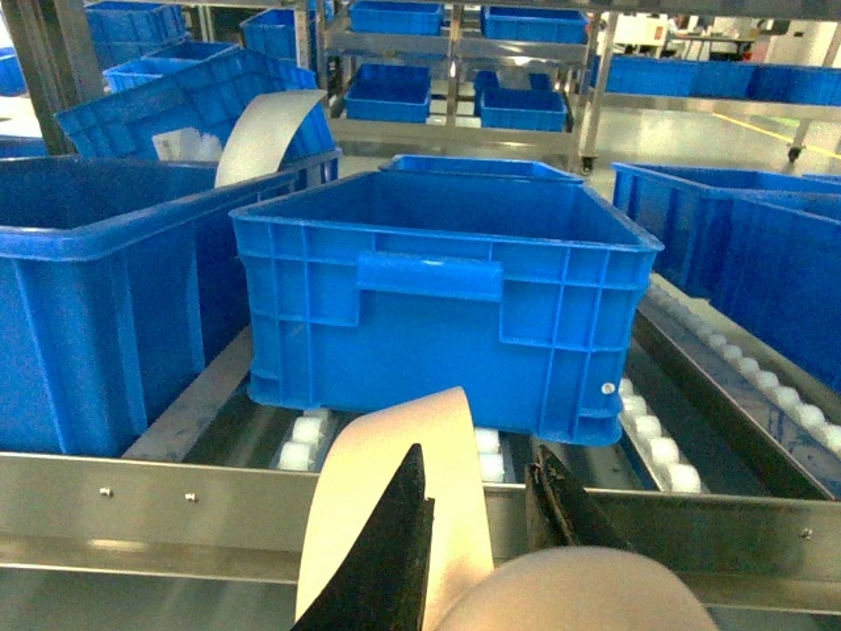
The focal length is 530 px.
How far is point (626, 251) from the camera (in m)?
0.355
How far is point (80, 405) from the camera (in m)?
0.340
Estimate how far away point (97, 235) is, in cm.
30.3
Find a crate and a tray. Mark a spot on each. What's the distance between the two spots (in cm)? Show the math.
Crate: at (440, 296), depth ≈ 38.6 cm
Tray: at (440, 345), depth ≈ 40.4 cm
Gap in the image plane ≈ 3.6 cm
Depth gap = 40.4 - 38.6 = 1.8 cm
Total distance = √(gap in the image plane² + depth gap²) = √(3.6² + 1.8²) = 4.0 cm
